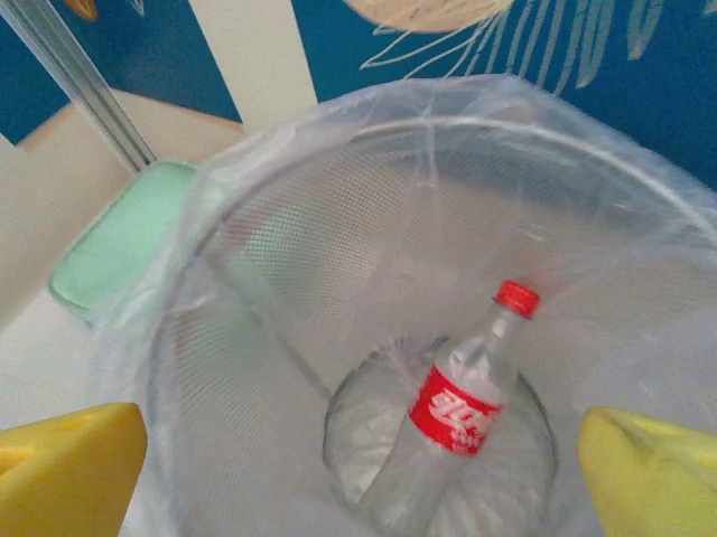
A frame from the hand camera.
<question>what is distance of the surface at 47,34 to the camera
In cm, please. Roughly is fine.</question>
<answer>55 cm</answer>
<question>Between the surface at 683,297 and the surface at 631,497, what's closest to the camera?</question>
<answer>the surface at 631,497</answer>
<question>Which is the more faraway one, the surface at 567,140 or the surface at 334,27?</question>
<answer>the surface at 334,27</answer>
<question>distance from camera to the surface at 436,153? In cm, please. Roughly is fine.</question>
<answer>23 cm</answer>
